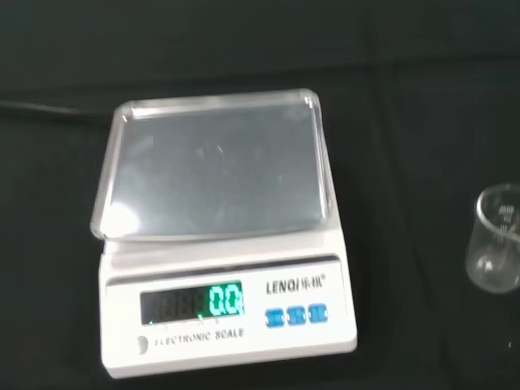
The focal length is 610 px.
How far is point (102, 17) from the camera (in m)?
0.79
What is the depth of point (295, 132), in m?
0.53
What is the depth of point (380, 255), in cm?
52.2
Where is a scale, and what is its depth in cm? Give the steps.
Position in the image: (224, 266)
Edges: (104, 242), (338, 215)
Size in pixels = √((338 - 104)² + (242 - 215)²) = 236 px
Actual size ≈ 18.4 cm
Depth = focal length × actual size / size in pixels = 610 × 18.4 / 236 = 47.6 cm
